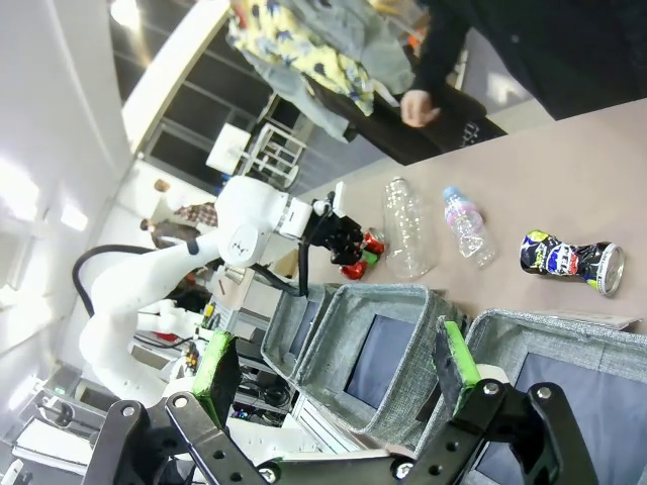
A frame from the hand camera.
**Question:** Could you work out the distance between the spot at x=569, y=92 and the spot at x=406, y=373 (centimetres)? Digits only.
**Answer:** 52.0

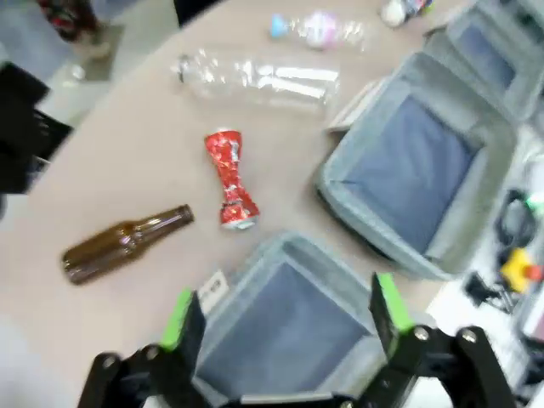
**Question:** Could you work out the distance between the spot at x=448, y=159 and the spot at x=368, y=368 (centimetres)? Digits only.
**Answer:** 35.6

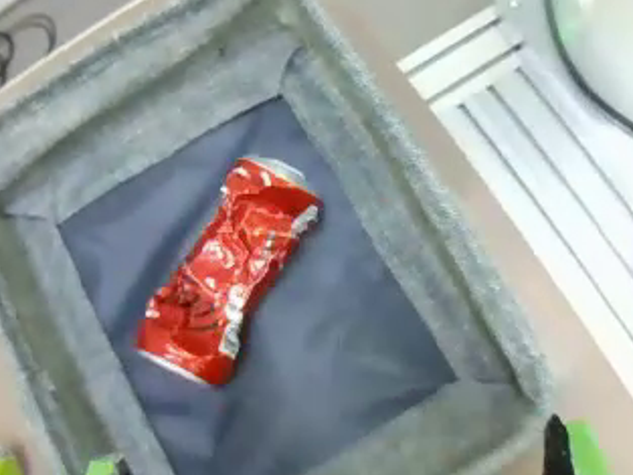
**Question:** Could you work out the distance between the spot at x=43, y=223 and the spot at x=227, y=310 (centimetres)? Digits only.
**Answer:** 14.0

